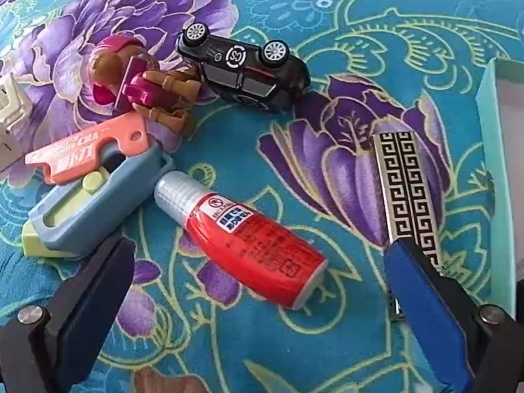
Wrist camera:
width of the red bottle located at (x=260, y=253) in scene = 2 cm
